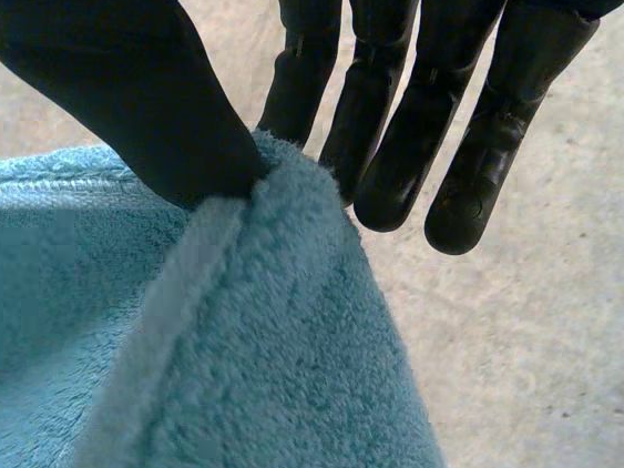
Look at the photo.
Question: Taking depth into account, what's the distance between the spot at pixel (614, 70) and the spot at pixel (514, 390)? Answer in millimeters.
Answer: 504 mm

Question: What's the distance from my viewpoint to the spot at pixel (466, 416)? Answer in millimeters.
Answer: 641 mm

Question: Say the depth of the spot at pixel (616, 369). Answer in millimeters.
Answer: 620 mm

